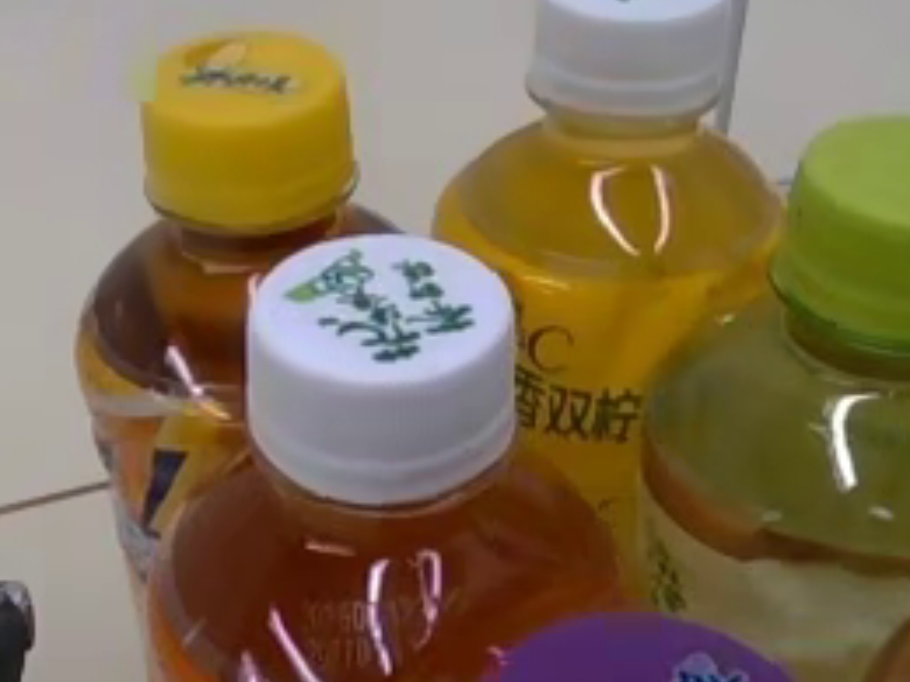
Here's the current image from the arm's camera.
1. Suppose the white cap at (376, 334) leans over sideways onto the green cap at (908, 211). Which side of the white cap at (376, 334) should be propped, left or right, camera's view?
right
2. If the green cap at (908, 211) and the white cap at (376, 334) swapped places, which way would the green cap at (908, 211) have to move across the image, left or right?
left
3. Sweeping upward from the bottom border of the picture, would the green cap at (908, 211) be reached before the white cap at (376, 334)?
no
